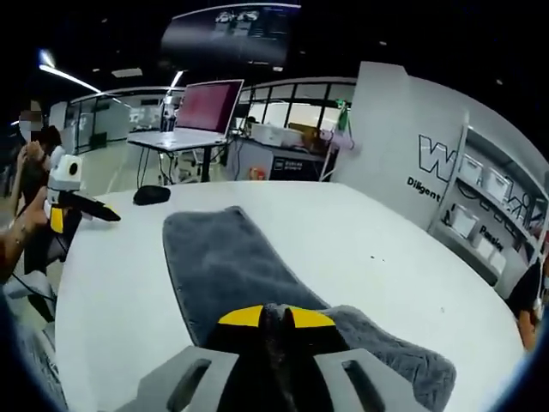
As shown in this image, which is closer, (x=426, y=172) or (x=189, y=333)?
(x=189, y=333)

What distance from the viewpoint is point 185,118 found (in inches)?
25.99

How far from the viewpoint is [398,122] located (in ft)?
5.901

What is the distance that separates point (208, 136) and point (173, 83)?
5729 millimetres

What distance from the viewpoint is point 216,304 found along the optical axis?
0.185 m

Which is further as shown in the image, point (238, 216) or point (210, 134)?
point (210, 134)

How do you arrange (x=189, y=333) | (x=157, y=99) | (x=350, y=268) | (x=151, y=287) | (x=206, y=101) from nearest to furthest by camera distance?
1. (x=189, y=333)
2. (x=151, y=287)
3. (x=350, y=268)
4. (x=206, y=101)
5. (x=157, y=99)

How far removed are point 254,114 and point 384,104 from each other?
3.875 metres

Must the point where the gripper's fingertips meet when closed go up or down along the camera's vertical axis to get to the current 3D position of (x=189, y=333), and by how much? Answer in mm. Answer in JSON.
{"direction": "down", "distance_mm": 73}

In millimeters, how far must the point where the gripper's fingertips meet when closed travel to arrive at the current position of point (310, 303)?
107

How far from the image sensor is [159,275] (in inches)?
8.38

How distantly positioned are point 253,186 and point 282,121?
4089mm

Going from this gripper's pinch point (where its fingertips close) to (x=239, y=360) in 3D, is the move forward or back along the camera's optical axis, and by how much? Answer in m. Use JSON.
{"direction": "back", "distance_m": 0.075}

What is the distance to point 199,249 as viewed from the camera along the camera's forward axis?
0.847 ft

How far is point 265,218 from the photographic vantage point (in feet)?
1.427

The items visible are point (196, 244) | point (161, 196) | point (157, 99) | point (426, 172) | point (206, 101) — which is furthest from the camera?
point (157, 99)

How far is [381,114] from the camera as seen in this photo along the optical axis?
1.956 m

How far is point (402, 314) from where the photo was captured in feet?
0.754

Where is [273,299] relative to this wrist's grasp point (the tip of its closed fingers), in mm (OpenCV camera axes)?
(-15, 44, 83)

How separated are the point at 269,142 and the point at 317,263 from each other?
6.744 feet

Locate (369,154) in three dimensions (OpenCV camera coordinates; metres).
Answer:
(1.336, -0.928, 2.231)

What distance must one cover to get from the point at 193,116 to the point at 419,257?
101.8 cm

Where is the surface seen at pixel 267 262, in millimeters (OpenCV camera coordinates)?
(-14, 65, 272)

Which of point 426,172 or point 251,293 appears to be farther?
point 426,172

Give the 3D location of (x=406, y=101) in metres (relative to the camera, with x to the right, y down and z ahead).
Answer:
(1.819, -1.650, 1.621)

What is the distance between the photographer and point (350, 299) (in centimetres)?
25.4

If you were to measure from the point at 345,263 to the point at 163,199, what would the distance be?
446 millimetres
